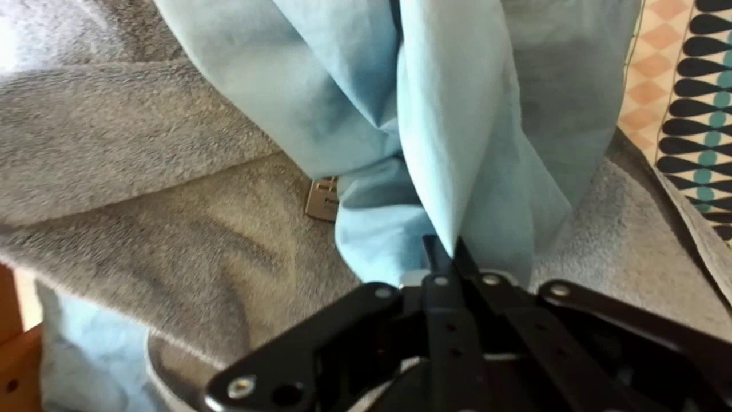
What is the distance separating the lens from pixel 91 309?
1.241 feet

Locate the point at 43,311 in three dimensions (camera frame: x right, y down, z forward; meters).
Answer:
(-0.325, 0.102, 0.418)

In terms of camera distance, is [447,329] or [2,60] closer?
[447,329]

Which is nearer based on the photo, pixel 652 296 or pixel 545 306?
pixel 545 306

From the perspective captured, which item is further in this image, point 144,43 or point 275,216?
point 275,216

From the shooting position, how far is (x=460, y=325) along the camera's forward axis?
3.85 inches

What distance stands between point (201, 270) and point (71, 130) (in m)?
0.134

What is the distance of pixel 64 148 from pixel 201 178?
0.089 meters

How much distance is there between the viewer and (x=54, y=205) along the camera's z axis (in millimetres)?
280

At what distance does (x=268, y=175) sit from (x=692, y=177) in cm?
41.5

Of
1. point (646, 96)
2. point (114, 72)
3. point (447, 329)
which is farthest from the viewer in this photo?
point (646, 96)

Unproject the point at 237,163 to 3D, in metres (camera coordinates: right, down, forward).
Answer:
(-0.097, -0.034, 0.309)

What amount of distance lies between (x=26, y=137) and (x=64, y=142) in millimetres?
23

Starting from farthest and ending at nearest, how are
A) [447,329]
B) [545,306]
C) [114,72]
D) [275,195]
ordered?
[275,195], [114,72], [545,306], [447,329]

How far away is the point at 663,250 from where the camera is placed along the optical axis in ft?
1.284

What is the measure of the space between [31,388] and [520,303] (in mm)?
538

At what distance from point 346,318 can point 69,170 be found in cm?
26.8

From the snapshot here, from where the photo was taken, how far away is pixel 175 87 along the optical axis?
286 mm

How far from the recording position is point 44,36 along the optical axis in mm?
284

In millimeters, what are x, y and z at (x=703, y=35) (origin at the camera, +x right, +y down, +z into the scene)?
(311, -162, 391)

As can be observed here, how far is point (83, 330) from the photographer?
0.398m

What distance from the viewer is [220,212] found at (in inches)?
13.72

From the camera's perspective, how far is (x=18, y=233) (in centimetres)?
27.4
